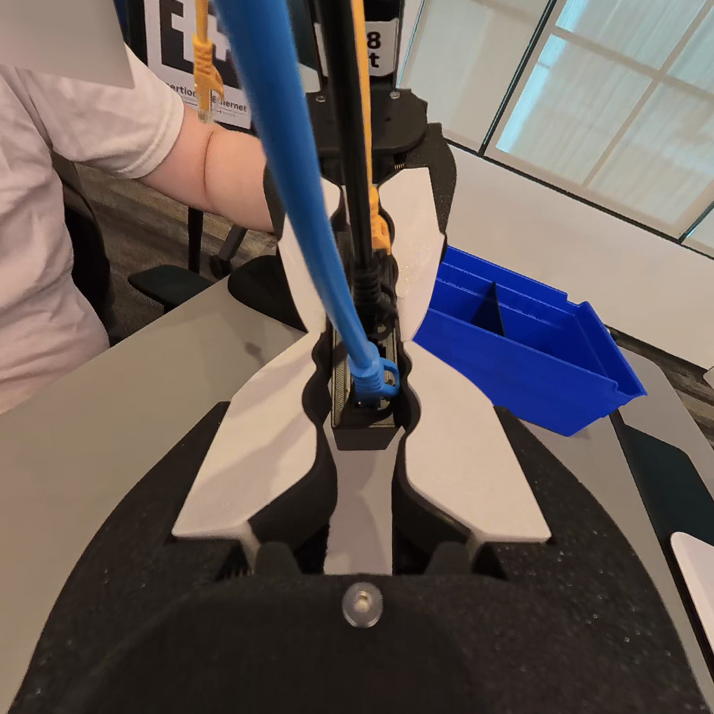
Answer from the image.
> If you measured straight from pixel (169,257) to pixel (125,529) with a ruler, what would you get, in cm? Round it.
Close to 197 cm.
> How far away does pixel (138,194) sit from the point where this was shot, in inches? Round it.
It's roughly 83 in from the lens.
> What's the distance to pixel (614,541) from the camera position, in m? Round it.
Its depth is about 0.06 m.
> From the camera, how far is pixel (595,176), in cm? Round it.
Pixel (595,176) sits about 235 cm away.
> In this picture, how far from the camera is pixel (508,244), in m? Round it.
Its depth is about 2.67 m.
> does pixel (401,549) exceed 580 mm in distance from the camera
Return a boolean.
False
